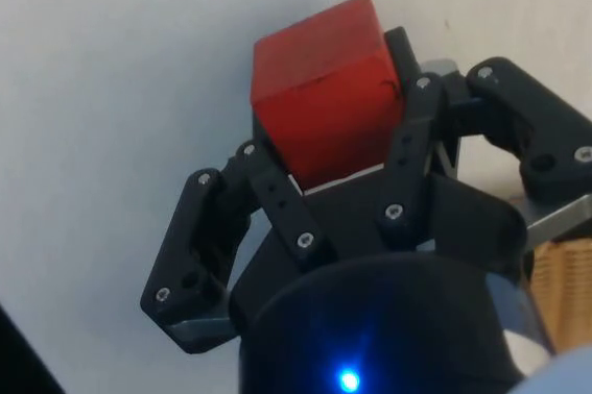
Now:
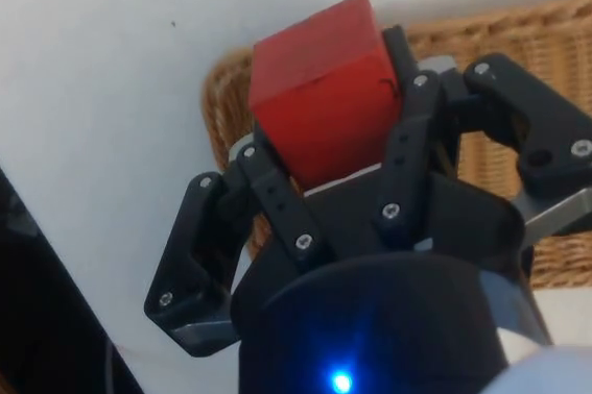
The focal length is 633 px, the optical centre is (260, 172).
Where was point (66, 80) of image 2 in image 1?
[95, 254]
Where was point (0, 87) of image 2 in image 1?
[23, 260]
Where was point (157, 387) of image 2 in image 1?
out of view
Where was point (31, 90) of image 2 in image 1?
[57, 262]
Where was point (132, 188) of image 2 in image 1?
[159, 347]
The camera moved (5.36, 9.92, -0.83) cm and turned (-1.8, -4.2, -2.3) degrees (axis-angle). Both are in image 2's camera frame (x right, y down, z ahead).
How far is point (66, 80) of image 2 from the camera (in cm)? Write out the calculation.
Match in image 1: (95, 254)
Lens distortion: small
With the camera's turn undone = (95, 254) rotated by (1.8, 4.2, 2.3) degrees = (141, 227)
Disparity in y = 227 - 80 = 147 px
Pixels from centre = 227 - 172 = 55 px
Depth = (focal length * move down - pixels from centre * move ahead) / disparity = (633 * 9.92 - 55 * (-0.83)) / 147 = (6279.36 - (-45.65)) / 147 = 6325.01 / 147 = 43.0 cm
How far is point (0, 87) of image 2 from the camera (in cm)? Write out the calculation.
Match in image 1: (23, 260)
Lens distortion: small
With the camera's turn undone = (23, 260) rotated by (1.8, 4.2, 2.3) degrees = (72, 230)
Disparity in y = 230 - 87 = 143 px
Pixels from centre = 230 - 172 = 58 px
Depth = (focal length * move down - pixels from centre * move ahead) / disparity = (633 * 9.92 - 58 * (-0.83)) / 143 = (6279.36 - (-48.14)) / 143 = 6327.5 / 143 = 44.2 cm
